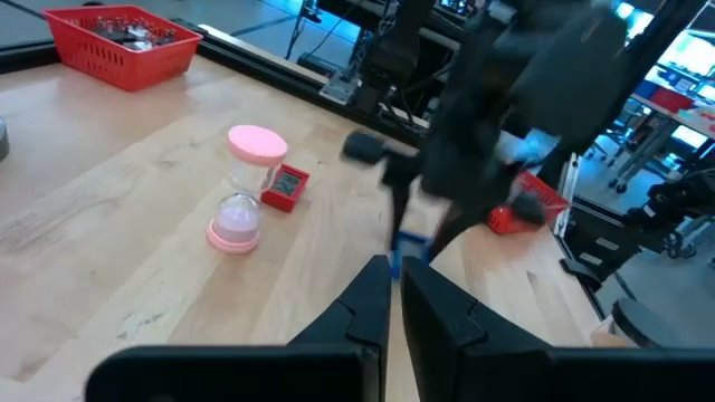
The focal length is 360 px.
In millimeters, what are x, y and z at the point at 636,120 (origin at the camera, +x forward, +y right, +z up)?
(3324, 2561, 789)

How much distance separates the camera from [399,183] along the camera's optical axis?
0.312m

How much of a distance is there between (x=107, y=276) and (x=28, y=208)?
87 mm

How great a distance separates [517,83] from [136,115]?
400 mm

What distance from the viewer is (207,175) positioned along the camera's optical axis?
0.370m

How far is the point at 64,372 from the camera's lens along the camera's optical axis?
0.192m

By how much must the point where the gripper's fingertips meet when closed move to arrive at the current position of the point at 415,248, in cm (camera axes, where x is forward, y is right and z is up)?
(24.5, 4.3, -2.3)

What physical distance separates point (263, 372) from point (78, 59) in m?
0.534

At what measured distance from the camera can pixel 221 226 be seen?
0.295 meters

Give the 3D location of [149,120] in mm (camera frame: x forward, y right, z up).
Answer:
(408, -240, 97)

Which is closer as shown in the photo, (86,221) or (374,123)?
(86,221)

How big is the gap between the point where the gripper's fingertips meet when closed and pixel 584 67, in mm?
176

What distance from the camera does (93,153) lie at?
1.093 feet

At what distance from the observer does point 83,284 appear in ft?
0.766

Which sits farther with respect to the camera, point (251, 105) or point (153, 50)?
point (251, 105)

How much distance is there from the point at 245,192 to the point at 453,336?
250mm

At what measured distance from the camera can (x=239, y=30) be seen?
3.842 meters

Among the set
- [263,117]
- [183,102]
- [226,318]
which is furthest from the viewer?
[263,117]

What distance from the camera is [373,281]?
0.279 feet

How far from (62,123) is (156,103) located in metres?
0.112

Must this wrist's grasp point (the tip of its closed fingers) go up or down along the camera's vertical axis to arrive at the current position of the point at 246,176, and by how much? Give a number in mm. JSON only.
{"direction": "up", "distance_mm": 39}

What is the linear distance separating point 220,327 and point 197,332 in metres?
0.015

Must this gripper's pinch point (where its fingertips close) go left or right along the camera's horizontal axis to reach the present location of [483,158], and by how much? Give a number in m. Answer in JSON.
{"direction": "right", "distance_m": 0.077}

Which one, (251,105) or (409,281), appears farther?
(251,105)

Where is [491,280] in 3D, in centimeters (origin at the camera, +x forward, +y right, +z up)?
(41.3, 14.9, -8.7)

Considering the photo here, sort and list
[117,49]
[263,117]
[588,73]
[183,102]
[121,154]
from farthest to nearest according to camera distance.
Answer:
1. [263,117]
2. [183,102]
3. [117,49]
4. [121,154]
5. [588,73]

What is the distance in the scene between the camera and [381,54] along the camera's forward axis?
1.890 feet
